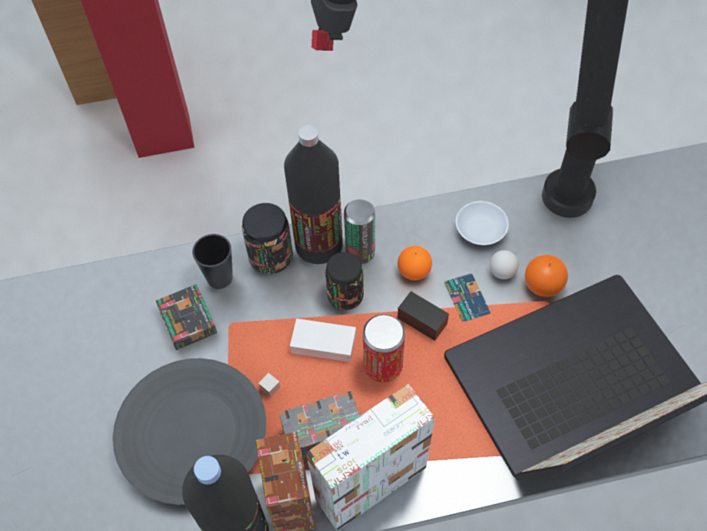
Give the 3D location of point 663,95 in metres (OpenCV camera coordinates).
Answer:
(1.038, -0.567, 2.873)

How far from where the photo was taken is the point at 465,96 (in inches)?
113.68

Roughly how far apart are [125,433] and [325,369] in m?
0.337

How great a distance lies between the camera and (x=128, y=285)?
5.027 ft

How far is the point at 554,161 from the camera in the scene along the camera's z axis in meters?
2.736

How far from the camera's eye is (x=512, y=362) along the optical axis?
4.678 ft

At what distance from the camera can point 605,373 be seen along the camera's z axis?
1.411m

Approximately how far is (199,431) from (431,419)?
41.8 cm

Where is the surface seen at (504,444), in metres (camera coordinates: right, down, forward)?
(0.238, 0.281, 1.353)

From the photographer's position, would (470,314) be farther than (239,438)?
Yes

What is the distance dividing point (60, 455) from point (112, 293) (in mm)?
298

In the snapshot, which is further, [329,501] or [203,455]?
[203,455]

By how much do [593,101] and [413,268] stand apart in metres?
0.401

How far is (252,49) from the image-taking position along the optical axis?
302.0cm

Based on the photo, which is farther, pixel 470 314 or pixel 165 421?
pixel 470 314

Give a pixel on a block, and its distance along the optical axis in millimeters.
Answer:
(323, 340), 1436 millimeters

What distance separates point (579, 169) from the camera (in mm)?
1498

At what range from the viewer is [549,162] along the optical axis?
107.67 inches

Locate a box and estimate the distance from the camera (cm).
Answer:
[186, 316], 146.5 cm
